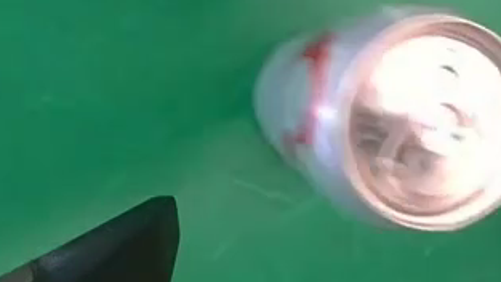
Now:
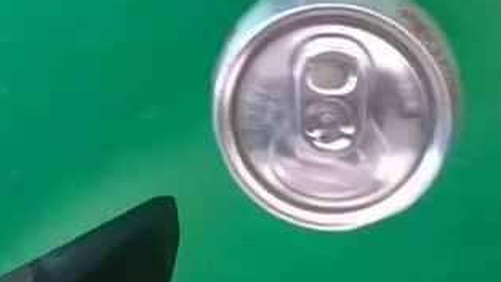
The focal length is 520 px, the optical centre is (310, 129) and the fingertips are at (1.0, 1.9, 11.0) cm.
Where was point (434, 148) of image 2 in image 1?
out of view
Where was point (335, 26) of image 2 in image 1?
[437, 38]
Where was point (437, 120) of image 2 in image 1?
out of view
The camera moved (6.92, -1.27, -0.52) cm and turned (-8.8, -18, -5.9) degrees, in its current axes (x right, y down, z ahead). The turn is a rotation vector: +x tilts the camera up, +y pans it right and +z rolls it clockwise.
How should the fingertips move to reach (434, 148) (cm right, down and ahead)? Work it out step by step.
Match in image 1: out of view, so can't triangulate
Depth ≈ 11.2 cm
Right of the camera = (x − centre x) × depth / focal length = (434 − 310) × 11.2 / 520 = 2.7 cm
Down from the camera = (y − centre y) × depth / focal length = (148 − 129) × 11.2 / 520 = 0.4 cm
Offset = (right, down, depth) − fingertips = (2.7, 0.4, 11.2) − (1.0, 1.9, 11.0) = (1.7, -1.5, 0.2) cm
Between the fingers? maybe
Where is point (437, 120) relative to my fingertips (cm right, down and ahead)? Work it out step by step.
Match in image 1: out of view, so can't triangulate
Depth ≈ 11.1 cm
Right of the camera = (x − centre x) × depth / focal length = (437 − 310) × 11.1 / 520 = 2.7 cm
Down from the camera = (y − centre y) × depth / focal length = (120 − 129) × 11.1 / 520 = -0.2 cm
Offset = (right, down, depth) − fingertips = (2.7, -0.2, 11.1) − (1.0, 1.9, 11.0) = (1.7, -2.1, 0.1) cm
Between the fingers? no
